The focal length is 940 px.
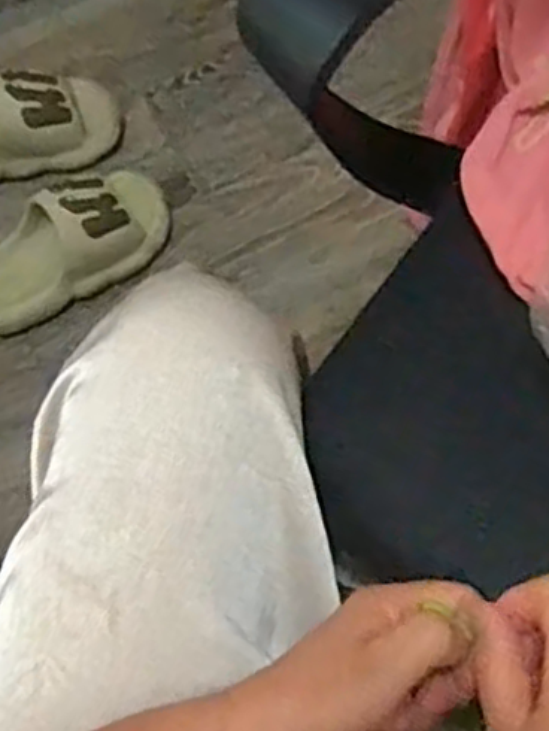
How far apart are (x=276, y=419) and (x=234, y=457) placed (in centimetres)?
2.7

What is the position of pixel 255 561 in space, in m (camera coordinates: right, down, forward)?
(-0.009, 0.095, 0.445)

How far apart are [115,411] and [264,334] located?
82 mm

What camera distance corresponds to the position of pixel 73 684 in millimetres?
402

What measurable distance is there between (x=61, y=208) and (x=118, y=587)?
0.621 m

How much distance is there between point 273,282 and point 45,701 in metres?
0.622

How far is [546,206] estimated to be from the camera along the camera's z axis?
0.485 meters

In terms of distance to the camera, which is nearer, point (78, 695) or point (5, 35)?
point (78, 695)

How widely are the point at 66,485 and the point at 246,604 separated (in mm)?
102

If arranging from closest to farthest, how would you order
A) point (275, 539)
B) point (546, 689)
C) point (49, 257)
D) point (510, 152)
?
point (546, 689) → point (275, 539) → point (510, 152) → point (49, 257)

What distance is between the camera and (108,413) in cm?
44.1

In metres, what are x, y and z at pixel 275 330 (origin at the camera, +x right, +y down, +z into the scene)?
(0.000, -0.016, 0.473)

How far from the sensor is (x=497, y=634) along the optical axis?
1.240 feet

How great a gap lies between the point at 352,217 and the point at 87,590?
670mm

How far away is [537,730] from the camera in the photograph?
34.1cm

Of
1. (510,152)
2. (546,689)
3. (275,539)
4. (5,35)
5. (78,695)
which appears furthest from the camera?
(5,35)

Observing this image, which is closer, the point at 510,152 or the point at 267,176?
the point at 510,152

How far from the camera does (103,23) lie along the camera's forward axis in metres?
1.152

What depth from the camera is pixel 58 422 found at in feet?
1.526

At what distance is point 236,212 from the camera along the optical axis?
1027 mm

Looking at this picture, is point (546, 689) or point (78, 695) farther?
point (78, 695)

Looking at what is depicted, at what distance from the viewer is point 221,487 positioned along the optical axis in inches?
17.00

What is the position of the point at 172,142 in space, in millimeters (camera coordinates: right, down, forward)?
(-115, -247, 1078)
